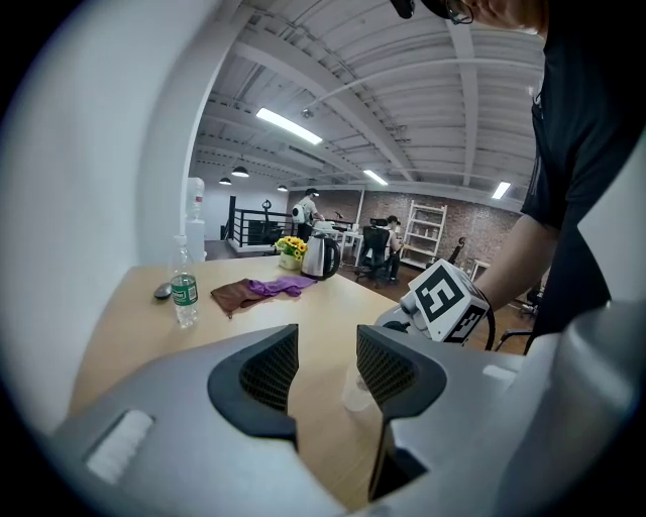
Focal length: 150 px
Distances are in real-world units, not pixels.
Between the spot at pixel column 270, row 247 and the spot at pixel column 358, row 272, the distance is 2.04m.
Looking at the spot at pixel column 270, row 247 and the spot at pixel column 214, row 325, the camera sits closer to the spot at pixel column 214, row 325.
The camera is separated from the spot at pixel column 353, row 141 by 3.16m.
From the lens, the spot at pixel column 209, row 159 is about 4.05m away.
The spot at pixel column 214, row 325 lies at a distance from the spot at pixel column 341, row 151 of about 4.75m.
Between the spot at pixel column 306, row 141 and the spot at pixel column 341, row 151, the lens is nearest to the spot at pixel column 306, row 141.
